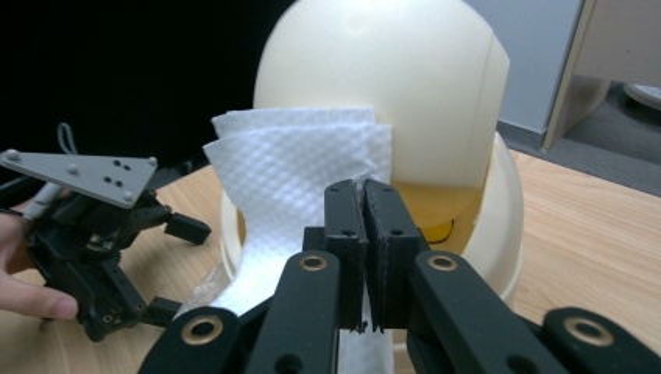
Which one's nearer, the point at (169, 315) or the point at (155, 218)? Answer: point at (169, 315)
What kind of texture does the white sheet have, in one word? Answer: Quilted
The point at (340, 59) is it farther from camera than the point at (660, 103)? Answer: No
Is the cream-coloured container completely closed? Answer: No, it's open.
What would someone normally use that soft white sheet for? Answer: It looks like a paper towel, which is normally used for wiping up spills or drying things.
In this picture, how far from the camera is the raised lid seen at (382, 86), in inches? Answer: 4.3
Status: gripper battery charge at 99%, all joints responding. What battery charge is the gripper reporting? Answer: The gripper is reporting a battery charge of 99%.
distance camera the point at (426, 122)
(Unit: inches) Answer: 4.3
